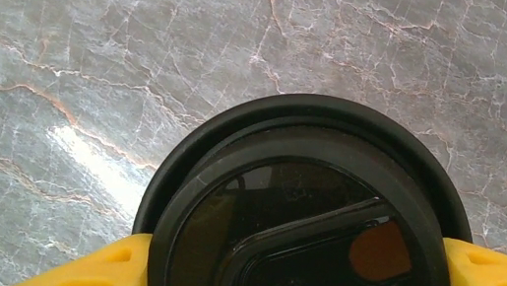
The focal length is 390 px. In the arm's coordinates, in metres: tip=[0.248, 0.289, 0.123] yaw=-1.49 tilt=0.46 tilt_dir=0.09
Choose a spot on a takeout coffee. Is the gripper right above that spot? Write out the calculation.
Takeout coffee: pixel (299, 255)
Spot straight below the gripper: (304, 259)
Offset right in the image ≈ -0.001 m
Offset up in the image ≈ 0.003 m
Image right, in the arm's axes = (cos(yaw), sin(yaw)) = (cos(-1.49), sin(-1.49)) = (0.081, -0.997)
Image up, in the arm's axes = (-sin(yaw), cos(yaw)) = (0.997, 0.081)
Move = offset right × image right + offset up × image up = -0.001 × (0.081, -0.997) + 0.003 × (0.997, 0.081) = (0.003, 0.001) m
Goal = tip + move = (0.248, 0.289) + (0.003, 0.001) = (0.251, 0.290) m
Distance to move = √(0.003² + 0.001²) = 0.003 m
Lined up (within 0.02 m)? 0.003 < 0.02, so yes
